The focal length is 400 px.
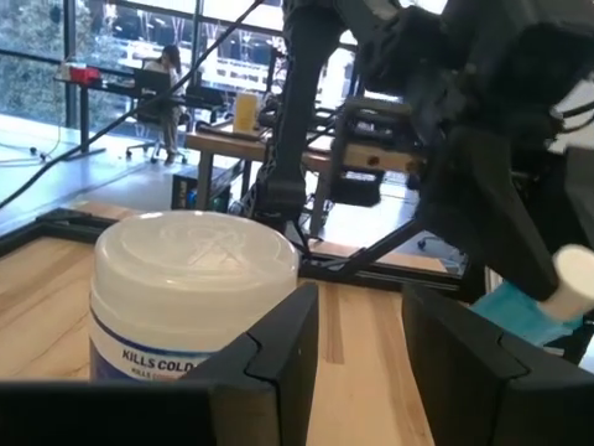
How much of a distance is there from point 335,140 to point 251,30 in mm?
4363

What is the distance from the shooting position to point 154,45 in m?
4.23

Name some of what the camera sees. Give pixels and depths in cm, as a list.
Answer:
- tub (197, 297): 17.8 cm

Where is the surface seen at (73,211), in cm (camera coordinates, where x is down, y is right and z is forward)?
(-2.1, -39.4, 73.8)

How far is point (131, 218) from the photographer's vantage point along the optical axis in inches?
9.06

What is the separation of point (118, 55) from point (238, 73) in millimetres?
1254

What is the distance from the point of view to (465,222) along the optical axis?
0.18 m

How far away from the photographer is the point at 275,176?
606 mm

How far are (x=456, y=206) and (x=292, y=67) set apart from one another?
1.358 feet

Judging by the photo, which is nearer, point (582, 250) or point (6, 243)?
point (582, 250)

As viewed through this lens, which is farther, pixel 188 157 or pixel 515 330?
pixel 188 157

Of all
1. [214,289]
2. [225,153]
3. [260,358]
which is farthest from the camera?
[225,153]

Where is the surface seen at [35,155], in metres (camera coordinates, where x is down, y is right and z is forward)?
(-0.623, -2.408, 3.870)

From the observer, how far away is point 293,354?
2.60 inches

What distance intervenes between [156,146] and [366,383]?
4.24m

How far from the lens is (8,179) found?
326.0 cm

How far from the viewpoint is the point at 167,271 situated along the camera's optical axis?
182mm

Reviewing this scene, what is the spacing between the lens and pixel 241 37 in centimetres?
413.9
